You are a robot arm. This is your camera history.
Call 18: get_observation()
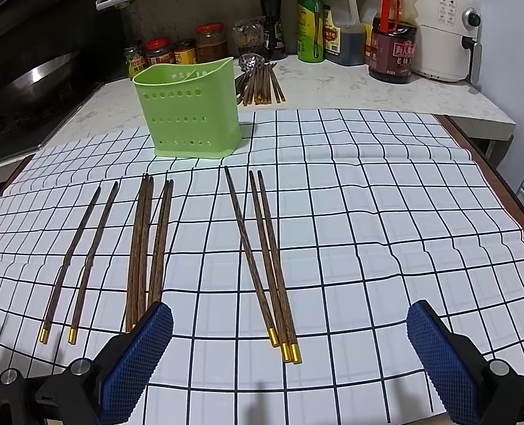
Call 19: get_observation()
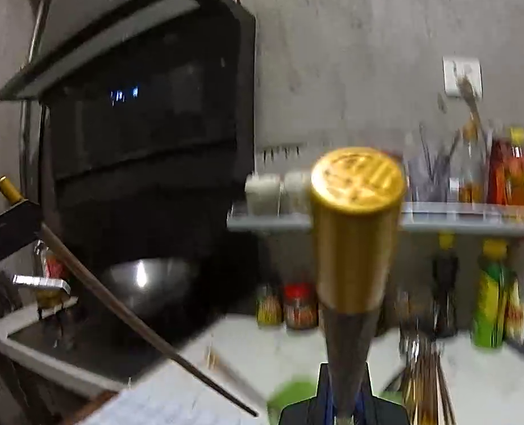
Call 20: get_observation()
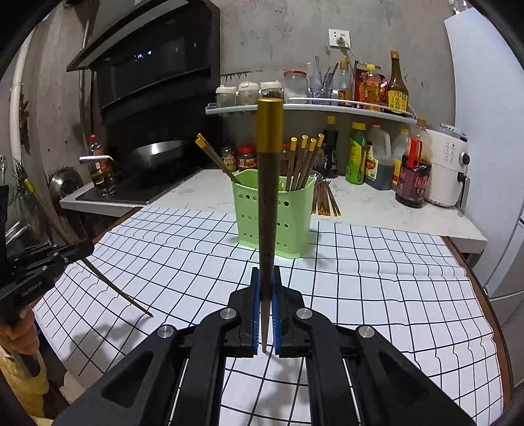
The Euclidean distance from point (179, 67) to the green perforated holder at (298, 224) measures 900 mm.
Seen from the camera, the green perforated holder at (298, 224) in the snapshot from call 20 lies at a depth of 335 mm.
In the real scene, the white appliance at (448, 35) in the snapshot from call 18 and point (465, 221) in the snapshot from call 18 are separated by 567 mm, point to point.
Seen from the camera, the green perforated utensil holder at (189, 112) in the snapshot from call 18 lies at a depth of 387 mm.
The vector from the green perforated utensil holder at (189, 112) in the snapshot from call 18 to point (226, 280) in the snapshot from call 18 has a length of 242 mm.
